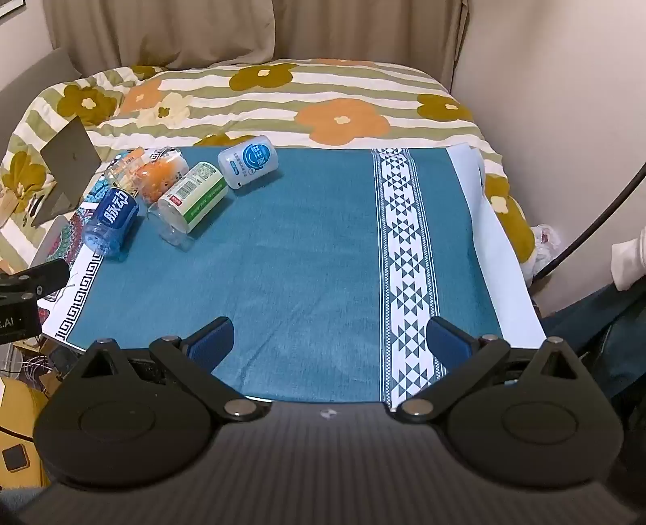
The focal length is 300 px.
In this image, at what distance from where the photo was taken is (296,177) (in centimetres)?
45.4

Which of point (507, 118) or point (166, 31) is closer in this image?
point (507, 118)

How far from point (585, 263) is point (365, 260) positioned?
0.690 metres

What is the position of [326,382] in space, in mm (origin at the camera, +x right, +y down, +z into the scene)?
(-1, 134, 280)

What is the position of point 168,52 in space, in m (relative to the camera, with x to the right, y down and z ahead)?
(-0.891, -1.100, 1.255)

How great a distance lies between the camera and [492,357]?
0.233 ft

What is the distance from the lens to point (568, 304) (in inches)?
25.66

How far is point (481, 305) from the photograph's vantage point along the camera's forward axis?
1.062ft

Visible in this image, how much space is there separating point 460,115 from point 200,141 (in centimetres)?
87.7

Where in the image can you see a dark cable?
(601, 222)

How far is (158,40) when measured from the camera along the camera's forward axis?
115.9 centimetres

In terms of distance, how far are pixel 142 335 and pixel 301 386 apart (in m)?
0.196

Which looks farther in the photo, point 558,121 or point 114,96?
point 114,96

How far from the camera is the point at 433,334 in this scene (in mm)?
122

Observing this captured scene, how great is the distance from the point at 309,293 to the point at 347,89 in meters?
0.926

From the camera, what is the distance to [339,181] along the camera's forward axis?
1.477 ft

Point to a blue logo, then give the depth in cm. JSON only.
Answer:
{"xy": [249, 161], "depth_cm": 40.1}

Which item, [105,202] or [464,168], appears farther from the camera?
[464,168]

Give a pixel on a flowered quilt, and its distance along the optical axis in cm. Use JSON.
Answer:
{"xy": [283, 101], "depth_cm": 95.1}

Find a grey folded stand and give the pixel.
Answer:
(67, 162)

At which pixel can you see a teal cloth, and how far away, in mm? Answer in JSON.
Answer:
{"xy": [307, 242], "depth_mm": 382}

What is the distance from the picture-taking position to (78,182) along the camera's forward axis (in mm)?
676
